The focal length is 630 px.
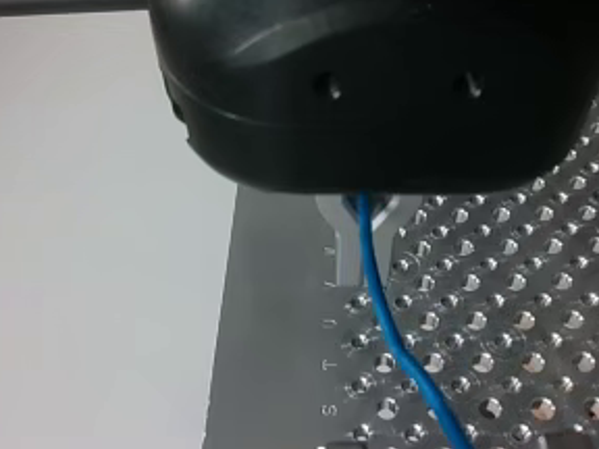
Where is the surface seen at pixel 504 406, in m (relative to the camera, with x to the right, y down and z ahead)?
(0.080, 0.071, 0.245)

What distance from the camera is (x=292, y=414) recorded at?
0.25 metres

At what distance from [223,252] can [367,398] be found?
0.391 ft

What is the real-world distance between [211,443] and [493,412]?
4.37 inches

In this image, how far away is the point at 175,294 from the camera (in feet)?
1.05

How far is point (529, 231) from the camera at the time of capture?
0.981ft

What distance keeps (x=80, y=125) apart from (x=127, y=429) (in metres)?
0.22

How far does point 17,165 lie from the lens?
399 mm

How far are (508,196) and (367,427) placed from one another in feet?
0.46

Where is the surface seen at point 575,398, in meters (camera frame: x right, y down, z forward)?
(0.108, 0.068, 0.245)

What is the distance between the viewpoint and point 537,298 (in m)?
0.28

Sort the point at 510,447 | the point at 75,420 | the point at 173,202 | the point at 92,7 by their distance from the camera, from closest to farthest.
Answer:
the point at 510,447 < the point at 75,420 < the point at 173,202 < the point at 92,7

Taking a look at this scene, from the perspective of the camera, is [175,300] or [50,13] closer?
[175,300]

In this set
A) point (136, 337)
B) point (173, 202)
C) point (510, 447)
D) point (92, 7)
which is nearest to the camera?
point (510, 447)

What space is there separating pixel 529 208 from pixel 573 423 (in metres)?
0.11

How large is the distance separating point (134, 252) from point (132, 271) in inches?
0.51

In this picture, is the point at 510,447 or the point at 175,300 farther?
the point at 175,300

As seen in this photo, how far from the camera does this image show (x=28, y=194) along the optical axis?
14.98 inches

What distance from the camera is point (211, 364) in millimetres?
288

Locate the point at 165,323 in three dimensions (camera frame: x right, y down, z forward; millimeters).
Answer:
(-65, 48, 307)

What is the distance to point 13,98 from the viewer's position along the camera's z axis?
0.45m

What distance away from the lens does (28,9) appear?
54.1cm

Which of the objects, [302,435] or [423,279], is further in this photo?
[423,279]
